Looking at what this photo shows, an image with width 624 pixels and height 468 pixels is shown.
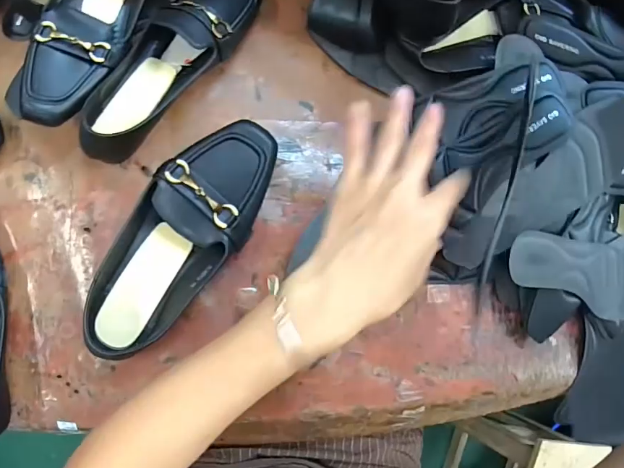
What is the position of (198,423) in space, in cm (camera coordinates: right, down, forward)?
(-6.7, 11.8, 25.3)

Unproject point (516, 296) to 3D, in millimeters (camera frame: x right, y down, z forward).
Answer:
(225, 55, 442)

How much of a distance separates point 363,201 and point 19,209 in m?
0.324

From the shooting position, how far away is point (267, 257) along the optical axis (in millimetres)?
410

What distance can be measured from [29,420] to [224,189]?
0.965 feet

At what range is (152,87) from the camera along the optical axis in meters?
0.388

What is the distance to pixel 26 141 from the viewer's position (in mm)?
374

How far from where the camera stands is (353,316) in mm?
264

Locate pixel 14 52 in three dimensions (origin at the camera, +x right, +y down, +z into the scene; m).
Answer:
(-0.305, -0.221, 0.386)

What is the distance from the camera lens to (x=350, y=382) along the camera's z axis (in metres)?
0.406

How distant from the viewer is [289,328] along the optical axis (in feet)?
0.847

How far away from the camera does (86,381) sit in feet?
1.178

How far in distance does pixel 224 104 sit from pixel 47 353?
0.296 m

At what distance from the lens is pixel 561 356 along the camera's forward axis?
1.491 ft

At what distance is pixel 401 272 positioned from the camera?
272 millimetres
